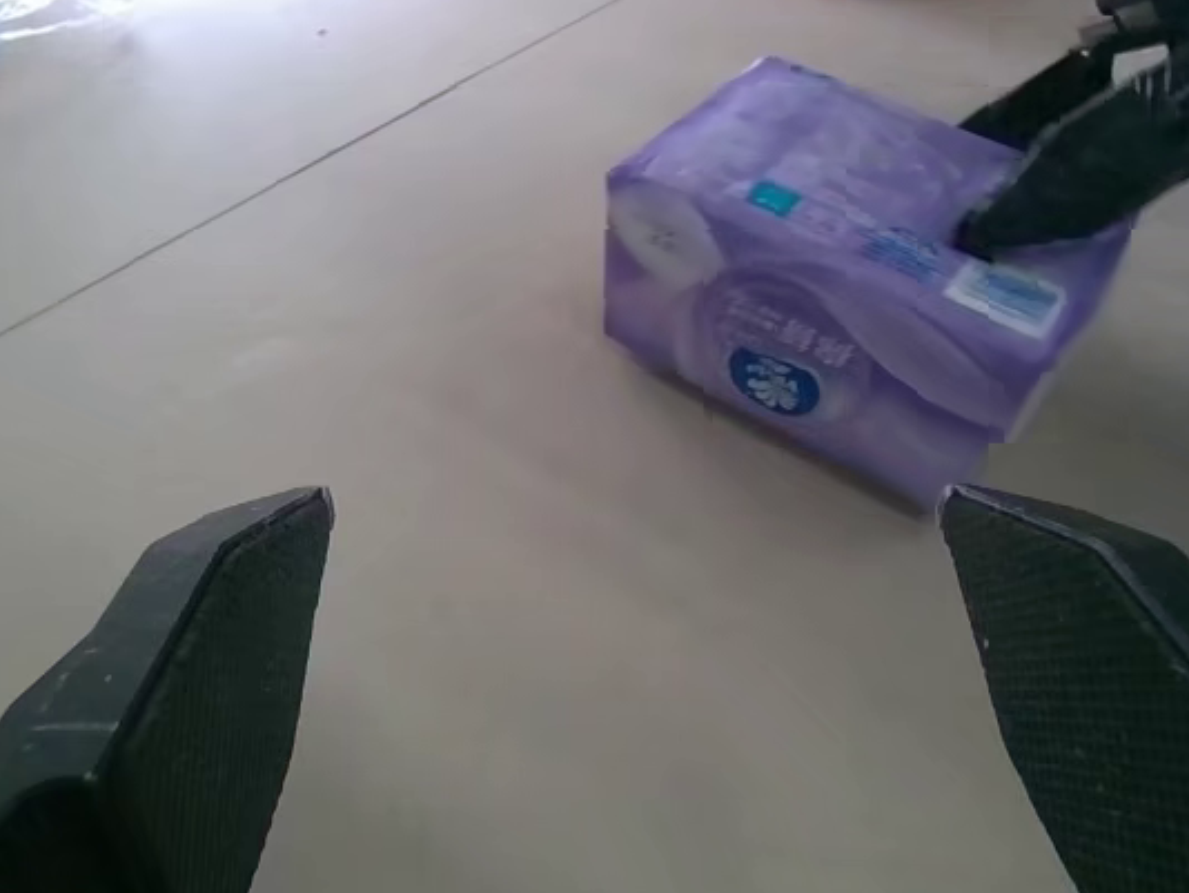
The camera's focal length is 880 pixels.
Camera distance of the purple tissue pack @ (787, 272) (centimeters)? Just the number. 21.5
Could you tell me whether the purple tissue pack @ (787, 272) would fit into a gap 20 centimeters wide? yes
